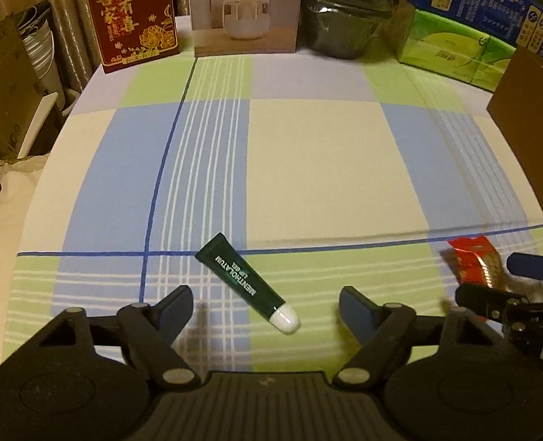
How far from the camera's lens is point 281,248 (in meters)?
0.206

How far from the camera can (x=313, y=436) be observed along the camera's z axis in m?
0.043

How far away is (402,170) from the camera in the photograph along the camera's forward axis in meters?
0.252

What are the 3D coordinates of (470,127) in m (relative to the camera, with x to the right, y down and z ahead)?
(0.252, -0.117, 0.302)

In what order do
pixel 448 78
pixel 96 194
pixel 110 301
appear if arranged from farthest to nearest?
1. pixel 448 78
2. pixel 96 194
3. pixel 110 301

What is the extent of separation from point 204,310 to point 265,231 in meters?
0.070

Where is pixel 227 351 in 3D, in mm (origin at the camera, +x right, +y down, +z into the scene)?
(-26, 79, 167)

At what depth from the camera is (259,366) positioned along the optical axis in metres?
0.164

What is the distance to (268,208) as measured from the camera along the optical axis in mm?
223

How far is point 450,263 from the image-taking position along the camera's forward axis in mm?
205

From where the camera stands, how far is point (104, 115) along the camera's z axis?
27.3 centimetres

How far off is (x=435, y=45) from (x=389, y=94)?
0.133 meters

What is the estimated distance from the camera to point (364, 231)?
0.712 feet

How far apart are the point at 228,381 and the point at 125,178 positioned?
0.714ft

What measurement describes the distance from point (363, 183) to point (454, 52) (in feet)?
0.967

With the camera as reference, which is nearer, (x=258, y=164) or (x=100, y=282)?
(x=100, y=282)

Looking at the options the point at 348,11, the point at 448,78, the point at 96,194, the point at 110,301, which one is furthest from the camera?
the point at 448,78

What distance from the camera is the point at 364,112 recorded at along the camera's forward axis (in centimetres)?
29.2

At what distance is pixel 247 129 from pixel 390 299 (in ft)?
0.623

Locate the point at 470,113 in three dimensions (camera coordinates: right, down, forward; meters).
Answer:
(0.269, -0.143, 0.319)

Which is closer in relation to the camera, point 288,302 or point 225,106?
point 288,302

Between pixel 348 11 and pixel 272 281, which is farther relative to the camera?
pixel 348 11

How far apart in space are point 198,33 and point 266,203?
246 mm
